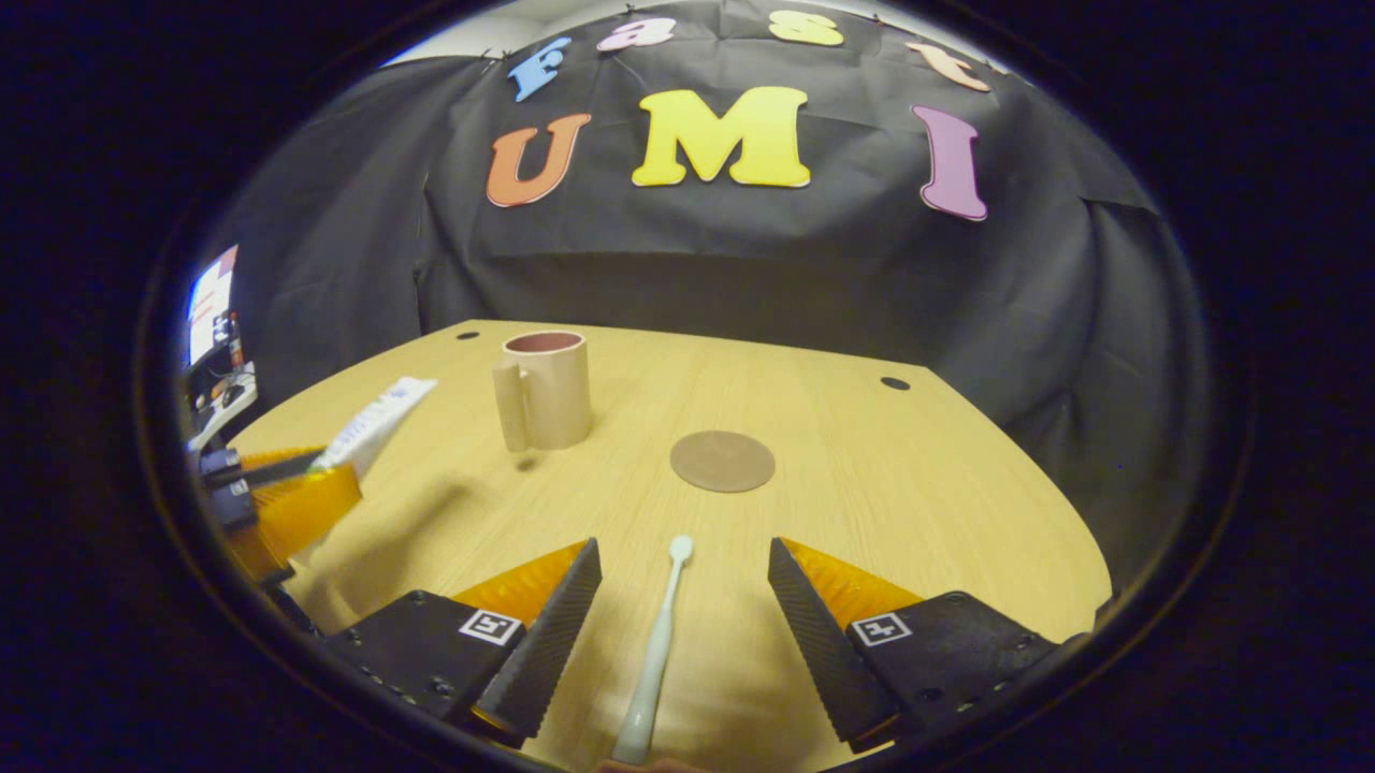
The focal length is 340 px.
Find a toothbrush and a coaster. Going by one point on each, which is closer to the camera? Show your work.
Toothbrush: pixel (655, 655), depth ≈ 12.4 cm
Coaster: pixel (722, 461), depth ≈ 30.9 cm
Depths: 12.4 < 30.9
Closer: toothbrush
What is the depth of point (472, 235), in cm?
71.5
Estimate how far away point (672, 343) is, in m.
0.656
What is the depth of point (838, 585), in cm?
9.9
